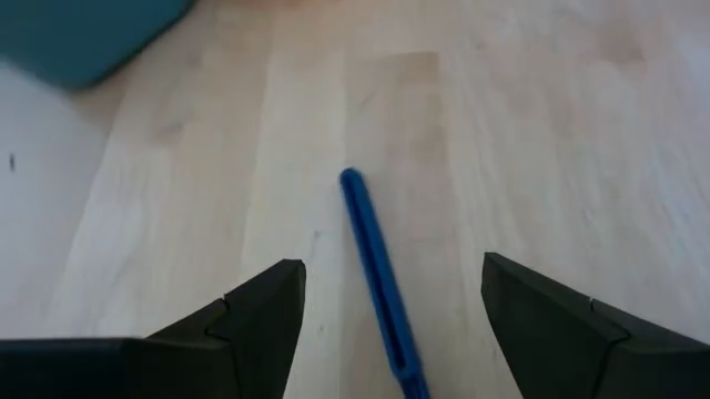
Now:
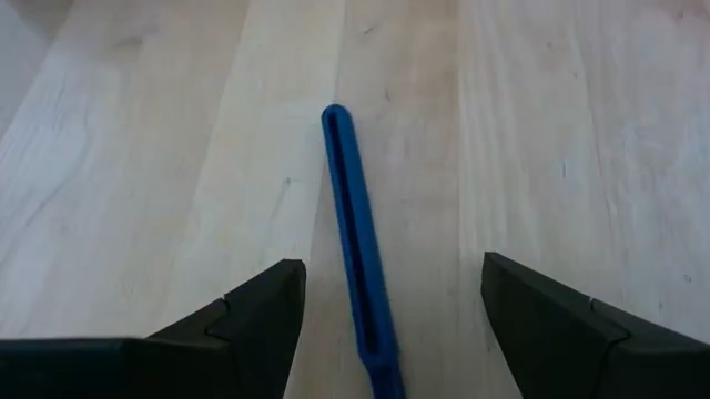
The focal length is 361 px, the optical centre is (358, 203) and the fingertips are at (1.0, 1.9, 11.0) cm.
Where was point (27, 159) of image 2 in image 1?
[101, 236]
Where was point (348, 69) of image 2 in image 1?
[354, 136]
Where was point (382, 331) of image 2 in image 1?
[405, 346]
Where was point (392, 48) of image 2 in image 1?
[387, 114]
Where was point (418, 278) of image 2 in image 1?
[432, 301]
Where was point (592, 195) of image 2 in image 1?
[566, 220]
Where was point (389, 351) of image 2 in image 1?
[413, 363]
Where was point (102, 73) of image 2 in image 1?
[153, 156]
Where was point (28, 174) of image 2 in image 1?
[104, 249]
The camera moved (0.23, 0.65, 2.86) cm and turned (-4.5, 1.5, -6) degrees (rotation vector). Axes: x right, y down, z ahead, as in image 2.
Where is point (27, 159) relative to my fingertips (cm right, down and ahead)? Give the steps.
Same point in image 1: (101, 236)
Lens distortion: small
Without the rotation = (101, 236) rotated by (4.5, -1.5, 6) degrees = (86, 180)
Parallax in x = 86 - 27 = 59 px
Pixels from centre = 86 - 358 = -272 px
Depth = (focal length * move right - pixels from centre * move ahead) / parallax = (361 * 0.23 - (-272) * 2.86) / 59 = (83.03 - (-777.92)) / 59 = 860.95 / 59 = 14.6 cm
Right of the camera ~ -13.6 cm
Down from the camera ~ -1.8 cm
Offset = (right, down, depth) - fingertips = (-13.6, -1.8, 14.6) - (1.0, 1.9, 11.0) = (-14.6, -3.7, 3.6) cm
Between the fingers? no
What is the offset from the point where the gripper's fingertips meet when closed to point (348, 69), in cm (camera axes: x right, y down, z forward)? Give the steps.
Same point in image 1: (354, 136)
Lens distortion: small
Without the rotation = (354, 136) rotated by (4.5, -1.5, 6) degrees = (353, 106)
Parallax in y = 106 - 69 = 37 px
Pixels from centre = 106 - 203 = -97 px
Depth = (focal length * move down - pixels from centre * move ahead) / parallax = (361 * 0.65 - (-97) * 2.86) / 37 = (234.65 - (-277.42)) / 37 = 512.07 / 37 = 13.8 cm
Right of the camera = (x - centre x) * depth / focal length = (348 - 358) * 13.8 / 361 = -0.4 cm
Down from the camera = (y - centre y) * depth / focal length = (69 - 203) * 13.8 / 361 = -5.1 cm
Offset = (right, down, depth) - fingertips = (-0.4, -5.1, 13.8) - (1.0, 1.9, 11.0) = (-1.4, -7.0, 2.8) cm
Between the fingers? no
